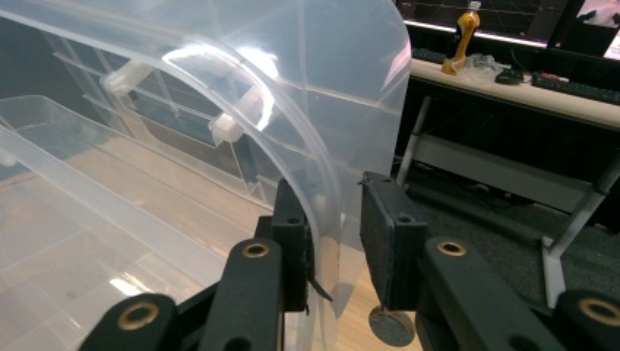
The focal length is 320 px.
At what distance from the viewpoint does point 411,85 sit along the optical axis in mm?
955

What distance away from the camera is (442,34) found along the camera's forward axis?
1.281m

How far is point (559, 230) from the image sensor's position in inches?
64.47

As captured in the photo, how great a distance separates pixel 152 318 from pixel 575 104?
4.001 ft

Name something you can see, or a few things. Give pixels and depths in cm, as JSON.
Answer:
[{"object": "keyboard", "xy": [578, 89], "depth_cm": 105.6}]

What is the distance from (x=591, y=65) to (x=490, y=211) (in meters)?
0.827

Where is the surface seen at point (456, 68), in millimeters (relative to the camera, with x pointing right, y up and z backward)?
(479, 349, -1027)

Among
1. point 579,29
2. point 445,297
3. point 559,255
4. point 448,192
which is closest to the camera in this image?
point 445,297

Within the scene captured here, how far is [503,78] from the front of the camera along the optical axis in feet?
3.415

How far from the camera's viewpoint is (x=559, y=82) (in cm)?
111.5

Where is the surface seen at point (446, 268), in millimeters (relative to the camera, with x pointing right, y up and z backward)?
(28, -19, -65)

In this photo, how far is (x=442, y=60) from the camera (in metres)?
1.185

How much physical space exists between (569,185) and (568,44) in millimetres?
560

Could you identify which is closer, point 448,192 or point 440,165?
point 440,165

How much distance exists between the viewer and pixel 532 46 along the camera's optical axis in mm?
1169

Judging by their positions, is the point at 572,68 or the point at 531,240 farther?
the point at 531,240

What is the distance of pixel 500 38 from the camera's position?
3.920 ft
